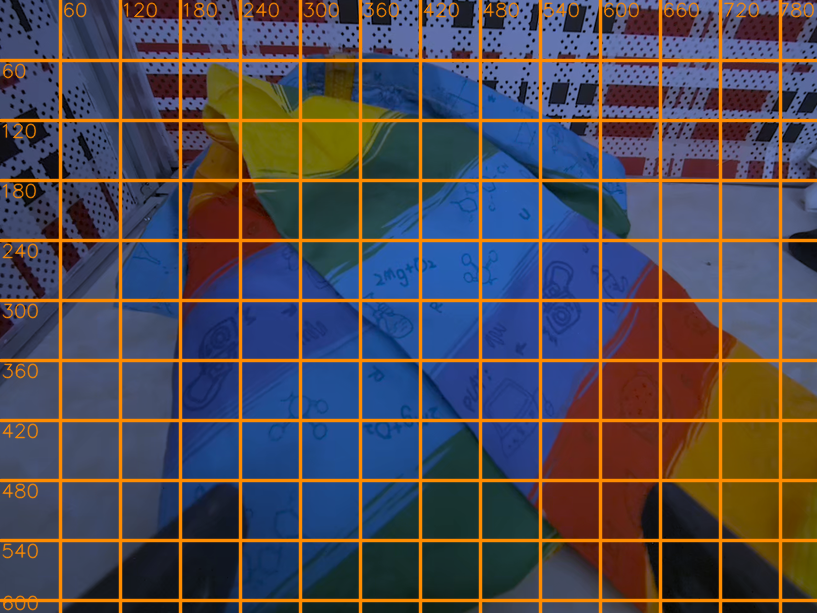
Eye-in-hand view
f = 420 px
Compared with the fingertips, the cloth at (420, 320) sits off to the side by 0.3in left.
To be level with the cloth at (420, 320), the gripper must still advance 3.5in.
